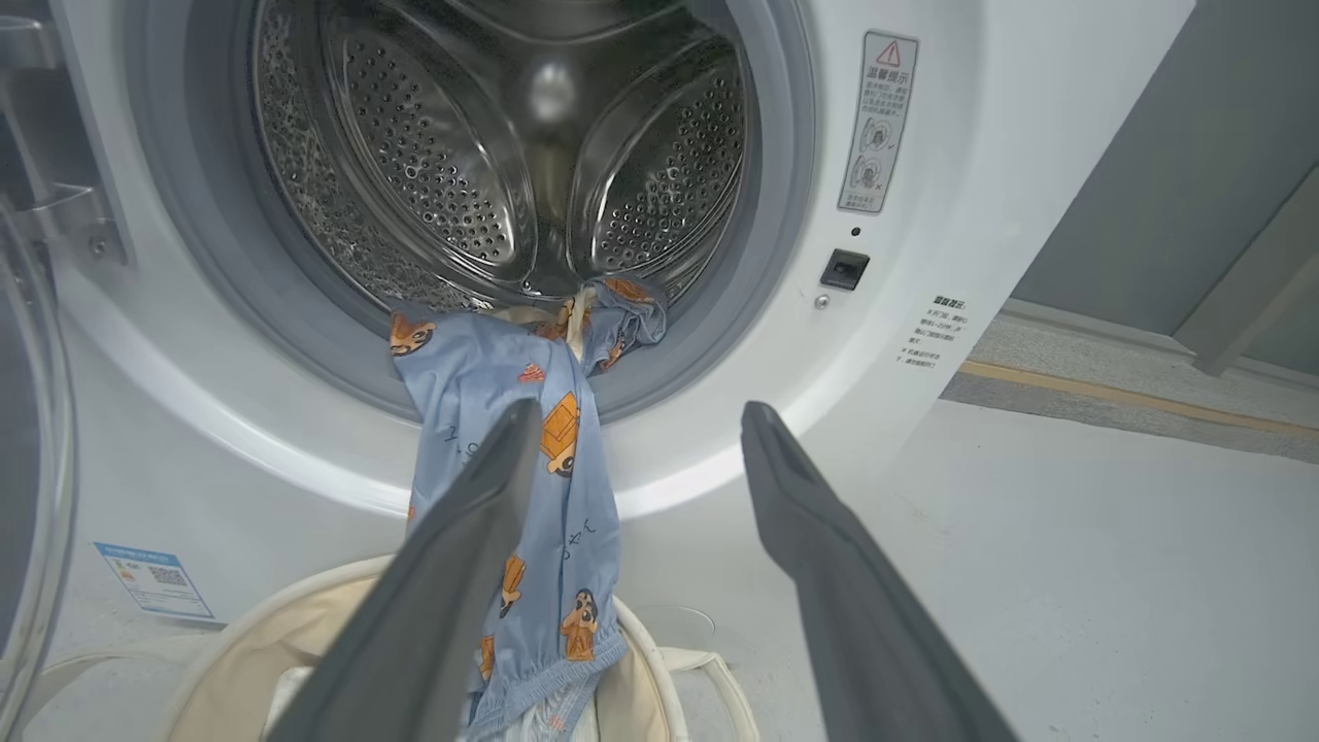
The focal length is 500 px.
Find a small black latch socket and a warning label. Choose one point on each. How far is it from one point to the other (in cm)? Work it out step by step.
Small black latch socket: pixel (845, 269), depth ≈ 29.7 cm
Warning label: pixel (890, 49), depth ≈ 23.1 cm
Offset in the image plane ≈ 9.3 cm
Depth offset = 29.7 - 23.1 = 6.6 cm
Straight-line distance = √(offset in the image plane² + depth offset²) = √(9.3² + 6.6²) = 11.4 cm
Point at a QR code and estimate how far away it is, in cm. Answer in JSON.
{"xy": [167, 575], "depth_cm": 38.5}
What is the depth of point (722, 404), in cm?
35.4
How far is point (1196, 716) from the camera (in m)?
0.650
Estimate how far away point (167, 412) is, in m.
0.297
